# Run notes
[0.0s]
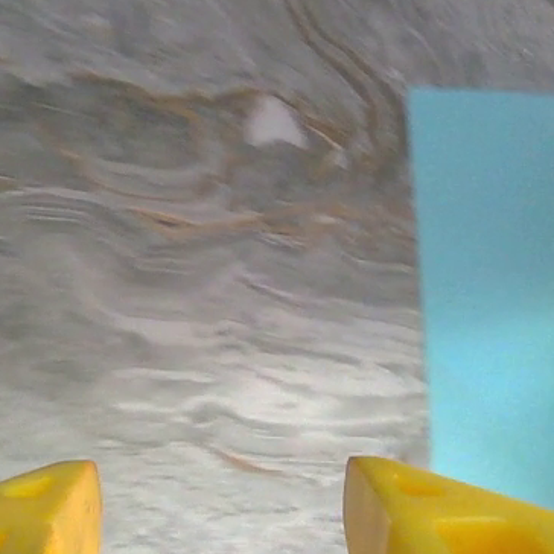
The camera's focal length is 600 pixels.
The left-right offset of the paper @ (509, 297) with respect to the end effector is 4.6 in to the right.
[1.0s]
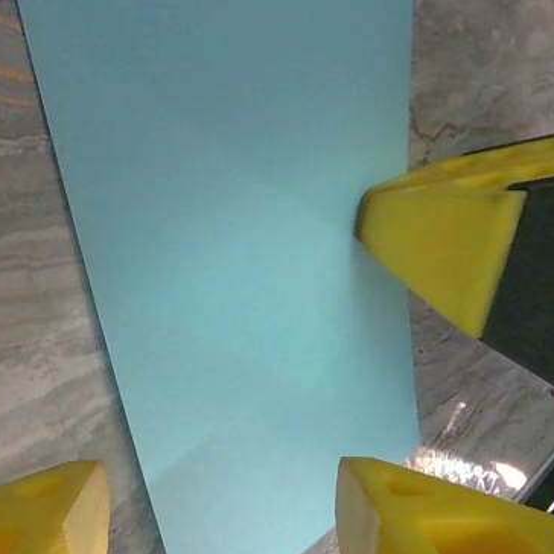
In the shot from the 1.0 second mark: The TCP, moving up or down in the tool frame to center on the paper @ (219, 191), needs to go 1.2 in up.
